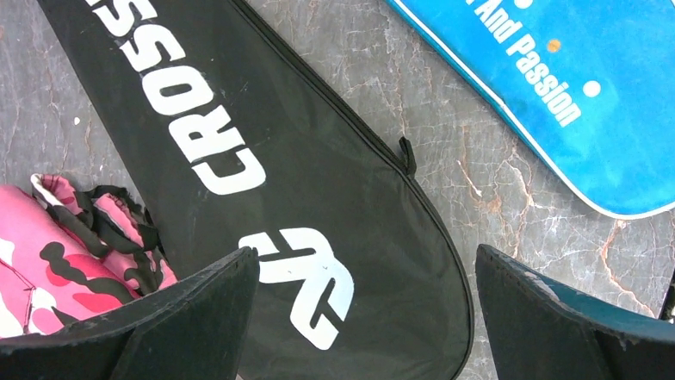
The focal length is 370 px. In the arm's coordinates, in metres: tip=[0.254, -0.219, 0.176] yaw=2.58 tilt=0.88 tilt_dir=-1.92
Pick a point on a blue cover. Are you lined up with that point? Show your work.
Blue cover: pixel (612, 59)
Where the gripper would land, going straight down: (414, 227)
Error right in the image ≈ 0.134 m
Error up in the image ≈ 0.114 m
Image right, in the arm's axes = (cos(yaw), sin(yaw)) = (cos(2.58), sin(2.58)) = (-0.846, 0.533)
Image up, in the arm's axes = (-sin(yaw), cos(yaw)) = (-0.533, -0.846)
Move = error right × image right + error up × image up = 0.134 × (-0.846, 0.533) + 0.114 × (-0.533, -0.846) = (-0.174, -0.025) m
Goal = tip + move = (0.254, -0.219) + (-0.174, -0.025) = (0.080, -0.244) m
Length of the move = √((-0.174)² + (-0.025)²) = 0.176 m
Lined up (within 0.02 m)? 0.176 ≥ 0.02, so no
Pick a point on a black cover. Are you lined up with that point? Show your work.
Black cover: pixel (318, 196)
Where the gripper would land, going straight down: (414, 227)
Error right in the image ≈ -0.077 m
Error up in the image ≈ 0.025 m
Image right, in the arm's axes = (cos(yaw), sin(yaw)) = (cos(2.58), sin(2.58)) = (-0.846, 0.533)
Image up, in the arm's axes = (-sin(yaw), cos(yaw)) = (-0.533, -0.846)
Move = error right × image right + error up × image up = -0.077 × (-0.846, 0.533) + 0.025 × (-0.533, -0.846) = (0.052, -0.062) m
Goal = tip + move = (0.254, -0.219) + (0.052, -0.062) = (0.306, -0.281) m
Length of the move = √(0.052² + (-0.062)²) = 0.081 m
Lined up (within 0.02 m)? 0.081 ≥ 0.02, so no
